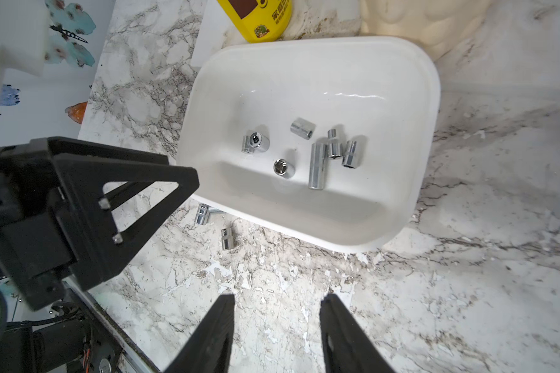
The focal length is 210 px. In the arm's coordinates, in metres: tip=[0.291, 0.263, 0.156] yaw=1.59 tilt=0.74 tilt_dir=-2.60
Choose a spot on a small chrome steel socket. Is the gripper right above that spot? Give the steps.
Small chrome steel socket: at (302, 128)
Going straight down, the gripper lands at: (329, 260)
Offset right in the picture ≈ -0.024 m
Offset up in the picture ≈ 0.141 m
Picture right, in the arm's axes = (cos(yaw), sin(yaw)) = (cos(1.59), sin(1.59)) = (-0.019, 1.000)
Picture up, in the arm's axes = (-sin(yaw), cos(yaw)) = (-1.000, -0.019)
Move = offset right · picture right + offset up · picture up = -0.024 · (-0.019, 1.000) + 0.141 · (-1.000, -0.019) = (-0.141, -0.027) m
Target = tip + move = (0.291, 0.263) + (-0.141, -0.027) = (0.150, 0.236) m
Length of the move = √((-0.141)² + (-0.027)²) = 0.144 m
Lined up (within 0.02 m)? 0.144 ≥ 0.02, so no
